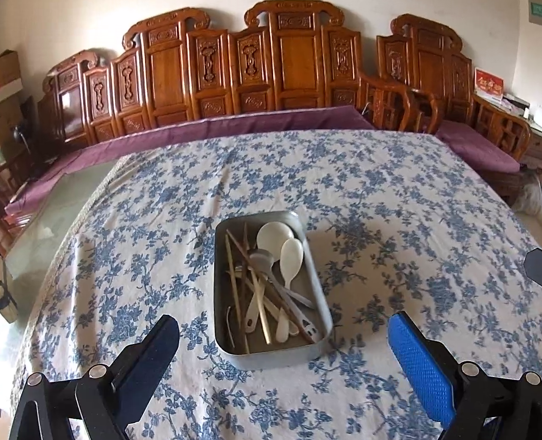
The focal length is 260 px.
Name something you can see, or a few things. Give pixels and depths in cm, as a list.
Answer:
- blue-and-white floral tablecloth [369, 208]: 45.9 cm
- long carved wooden bench [284, 68]: 119.2 cm

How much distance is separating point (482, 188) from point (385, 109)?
60.0 centimetres

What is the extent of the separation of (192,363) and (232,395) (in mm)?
63

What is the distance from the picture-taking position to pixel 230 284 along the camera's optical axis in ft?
1.062

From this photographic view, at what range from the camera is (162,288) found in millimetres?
351

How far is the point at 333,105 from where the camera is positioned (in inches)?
50.38

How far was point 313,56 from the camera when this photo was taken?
115.9 centimetres

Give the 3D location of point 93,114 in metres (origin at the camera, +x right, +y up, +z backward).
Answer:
(-1.082, 0.670, -1.225)

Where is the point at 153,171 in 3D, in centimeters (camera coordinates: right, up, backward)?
(-31.1, 13.4, -63.3)

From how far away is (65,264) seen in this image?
400 millimetres

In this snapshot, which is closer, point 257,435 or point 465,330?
point 257,435

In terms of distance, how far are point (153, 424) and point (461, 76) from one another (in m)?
1.977

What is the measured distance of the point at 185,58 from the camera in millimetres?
1140

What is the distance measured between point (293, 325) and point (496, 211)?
1.776 feet

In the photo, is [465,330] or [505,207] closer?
[465,330]

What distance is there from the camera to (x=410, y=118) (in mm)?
792

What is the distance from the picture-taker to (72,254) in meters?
0.417

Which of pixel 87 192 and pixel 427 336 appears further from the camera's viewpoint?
pixel 87 192
